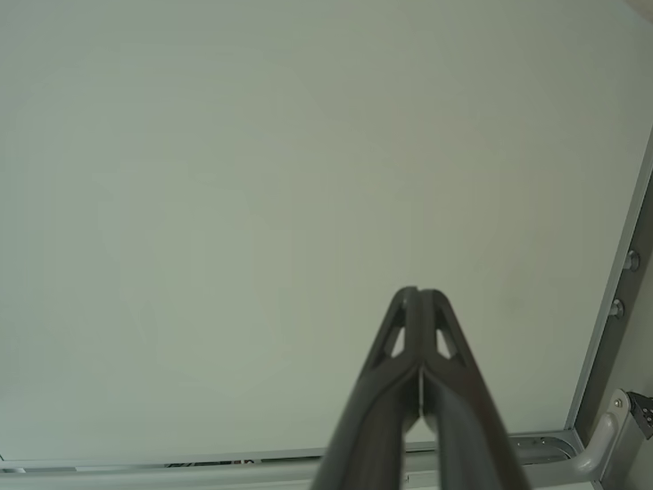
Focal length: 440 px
Operator: What's the distance to pixel (64, 59) from the camera position?
a: 57.9 cm
b: 39.9 cm
Robot: a: 57.9 cm
Operator: What's the distance to pixel (214, 343) from the camera position?
a: 163.5 cm
b: 35.4 cm
c: 76.1 cm
d: 351.1 cm
Robot: c: 76.1 cm
Operator: What's the distance to pixel (83, 34) from the camera position?
a: 27.7 cm
b: 56.6 cm
c: 115.8 cm
d: 13.5 cm
Robot: b: 56.6 cm
